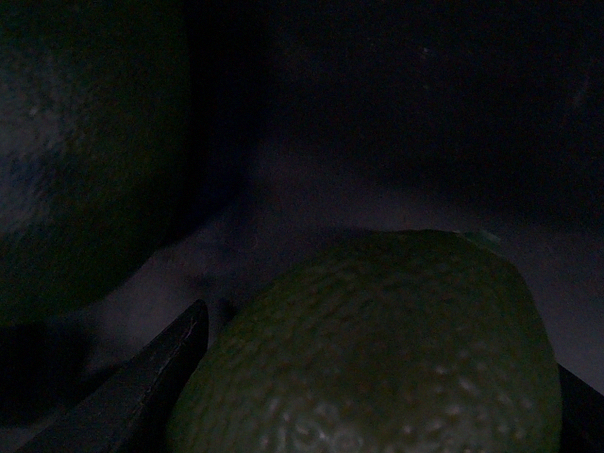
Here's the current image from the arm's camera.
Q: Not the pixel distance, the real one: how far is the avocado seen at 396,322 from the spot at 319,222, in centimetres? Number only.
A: 5.8
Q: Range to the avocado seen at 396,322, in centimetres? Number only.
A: 5.6
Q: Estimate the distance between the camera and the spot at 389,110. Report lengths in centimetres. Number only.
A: 10.7
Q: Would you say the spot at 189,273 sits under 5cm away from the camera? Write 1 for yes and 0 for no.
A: 0
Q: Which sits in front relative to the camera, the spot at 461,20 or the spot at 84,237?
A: spot at 84,237
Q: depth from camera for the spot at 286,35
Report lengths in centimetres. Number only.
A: 10.9
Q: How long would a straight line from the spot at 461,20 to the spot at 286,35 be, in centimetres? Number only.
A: 4.9
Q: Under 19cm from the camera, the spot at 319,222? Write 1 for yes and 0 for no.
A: 1
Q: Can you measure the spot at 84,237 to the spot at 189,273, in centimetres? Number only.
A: 4.5
